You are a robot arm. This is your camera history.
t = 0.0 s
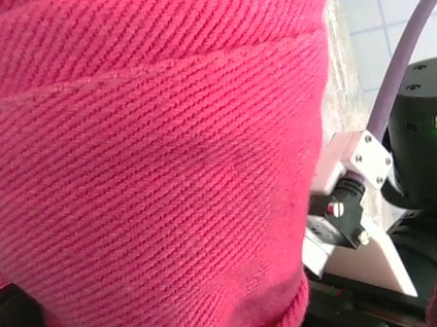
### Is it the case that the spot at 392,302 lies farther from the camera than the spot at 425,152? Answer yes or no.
no

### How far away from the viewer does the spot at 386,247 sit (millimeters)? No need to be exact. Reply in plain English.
The depth is 157 millimetres.

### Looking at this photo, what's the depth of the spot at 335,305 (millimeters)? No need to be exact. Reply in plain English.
I'd estimate 165 millimetres.

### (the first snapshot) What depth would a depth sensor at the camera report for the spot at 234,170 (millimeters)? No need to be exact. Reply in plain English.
The spot at 234,170 sits about 66 millimetres away.

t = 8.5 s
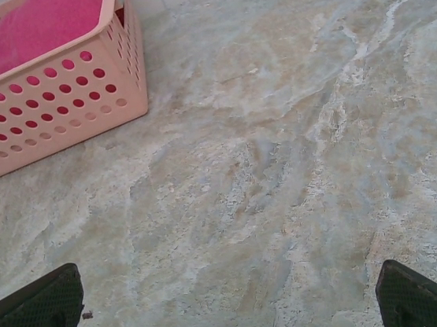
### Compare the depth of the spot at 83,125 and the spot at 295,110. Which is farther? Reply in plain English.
The spot at 83,125, I'd say.

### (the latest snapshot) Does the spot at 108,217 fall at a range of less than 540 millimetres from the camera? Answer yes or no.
yes

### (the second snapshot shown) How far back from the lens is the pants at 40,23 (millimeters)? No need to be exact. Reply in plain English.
It's 288 millimetres away.

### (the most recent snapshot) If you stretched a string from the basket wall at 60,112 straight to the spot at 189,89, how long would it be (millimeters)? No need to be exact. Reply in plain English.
Approximately 110 millimetres.

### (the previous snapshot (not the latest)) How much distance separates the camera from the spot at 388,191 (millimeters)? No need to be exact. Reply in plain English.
I'd say 213 millimetres.

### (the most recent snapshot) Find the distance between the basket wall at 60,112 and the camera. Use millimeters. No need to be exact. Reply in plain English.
Somewhere near 258 millimetres.

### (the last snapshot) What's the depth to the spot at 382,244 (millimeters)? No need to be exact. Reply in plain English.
148 millimetres.

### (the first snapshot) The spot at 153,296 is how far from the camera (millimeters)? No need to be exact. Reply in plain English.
Around 66 millimetres.

